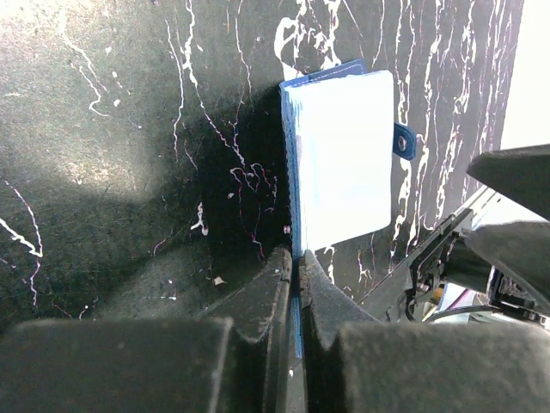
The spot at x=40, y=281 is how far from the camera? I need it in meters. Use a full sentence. The z-distance from the camera to the spot at x=40, y=281 is 0.126m.
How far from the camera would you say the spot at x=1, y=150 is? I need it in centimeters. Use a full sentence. In this image, the depth of the spot at x=1, y=150 is roughly 11.1cm.
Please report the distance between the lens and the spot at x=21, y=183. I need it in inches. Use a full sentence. Along the camera's viewing axis, the spot at x=21, y=183 is 4.6in out.
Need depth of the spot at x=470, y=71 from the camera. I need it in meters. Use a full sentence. The distance from the camera to the spot at x=470, y=71 is 0.404m.
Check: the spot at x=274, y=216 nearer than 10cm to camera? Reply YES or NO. NO
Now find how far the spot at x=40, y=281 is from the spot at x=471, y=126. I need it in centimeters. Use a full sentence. The segment joining the spot at x=471, y=126 and the spot at x=40, y=281 has a length of 47.5cm.
